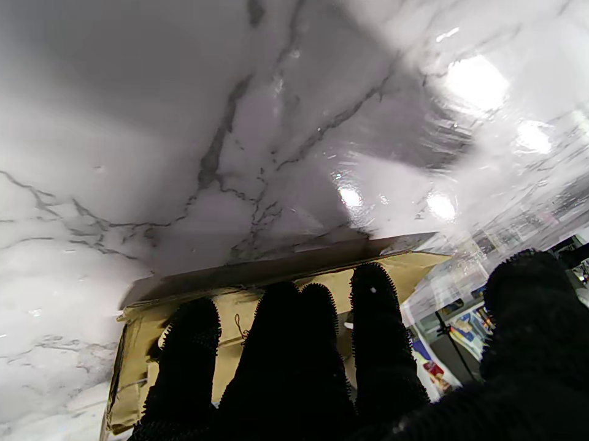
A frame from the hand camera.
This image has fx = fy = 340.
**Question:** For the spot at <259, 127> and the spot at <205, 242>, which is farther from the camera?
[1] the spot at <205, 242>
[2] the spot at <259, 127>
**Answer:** [1]

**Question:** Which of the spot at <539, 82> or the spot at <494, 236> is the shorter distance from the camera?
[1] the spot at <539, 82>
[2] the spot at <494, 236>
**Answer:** [1]

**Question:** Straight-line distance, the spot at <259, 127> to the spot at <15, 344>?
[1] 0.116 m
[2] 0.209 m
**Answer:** [1]

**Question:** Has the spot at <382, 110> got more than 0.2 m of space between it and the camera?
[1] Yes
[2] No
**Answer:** [2]

